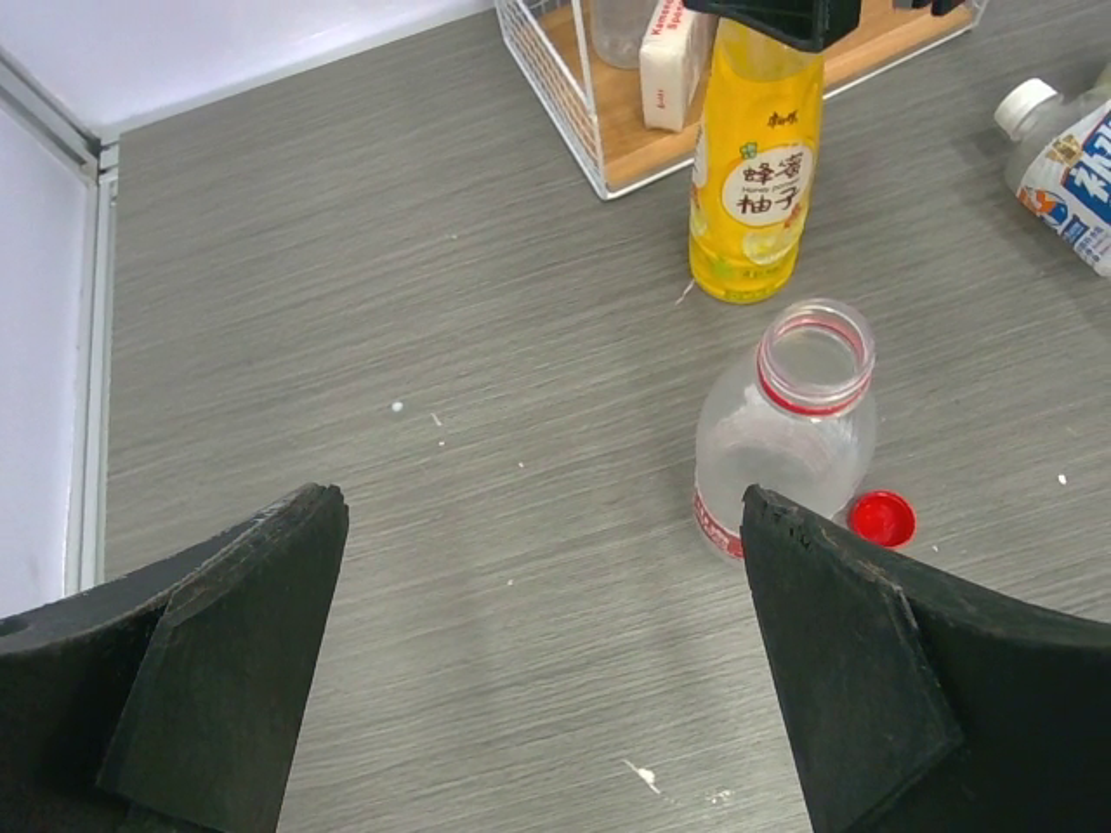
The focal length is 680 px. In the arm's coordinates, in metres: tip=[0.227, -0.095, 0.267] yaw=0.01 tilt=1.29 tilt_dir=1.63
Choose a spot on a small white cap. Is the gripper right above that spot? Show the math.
Small white cap: at (1032, 91)
Where the gripper would land: (625, 629)
Gap right in the picture: about 0.264 m
Gap up in the picture: about 0.299 m
Picture right, in the arm's axes = (cos(yaw), sin(yaw)) = (cos(0.01), sin(0.01)) = (1.000, 0.010)
Picture up, in the arm's axes = (-sin(yaw), cos(yaw)) = (-0.010, 1.000)
Move = gap right * picture right + gap up * picture up = 0.264 * (1.000, 0.010) + 0.299 * (-0.010, 1.000) = (0.261, 0.302) m
Goal = tip + move = (0.227, -0.095) + (0.261, 0.302) = (0.488, 0.207) m
Length of the move = sqrt(0.261^2 + 0.302^2) = 0.399 m
Lined up (within 0.02 m)? 0.399 >= 0.02, so no
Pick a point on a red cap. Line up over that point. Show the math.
Red cap: at (880, 516)
Where the gripper would land: (625, 629)
Gap right in the picture: about 0.144 m
Gap up in the picture: about 0.055 m
Picture right, in the arm's axes = (cos(yaw), sin(yaw)) = (cos(0.01), sin(0.01)) = (1.000, 0.010)
Picture up, in the arm's axes = (-sin(yaw), cos(yaw)) = (-0.010, 1.000)
Move = gap right * picture right + gap up * picture up = 0.144 * (1.000, 0.010) + 0.055 * (-0.010, 1.000) = (0.143, 0.056) m
Goal = tip + move = (0.227, -0.095) + (0.143, 0.056) = (0.370, -0.039) m
Length of the move = sqrt(0.143^2 + 0.056^2) = 0.154 m
Lined up to begin with (within 0.02 m)? 0.154 >= 0.02, so no
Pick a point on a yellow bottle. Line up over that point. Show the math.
Yellow bottle: at (761, 117)
Where the gripper would land: (625, 629)
Gap right in the picture: about 0.082 m
Gap up in the picture: about 0.201 m
Picture right, in the arm's axes = (cos(yaw), sin(yaw)) = (cos(0.01), sin(0.01)) = (1.000, 0.010)
Picture up, in the arm's axes = (-sin(yaw), cos(yaw)) = (-0.010, 1.000)
Move = gap right * picture right + gap up * picture up = 0.082 * (1.000, 0.010) + 0.201 * (-0.010, 1.000) = (0.080, 0.202) m
Goal = tip + move = (0.227, -0.095) + (0.080, 0.202) = (0.307, 0.107) m
Length of the move = sqrt(0.080^2 + 0.202^2) = 0.217 m
Lined up to begin with (within 0.02 m)? 0.217 >= 0.02, so no
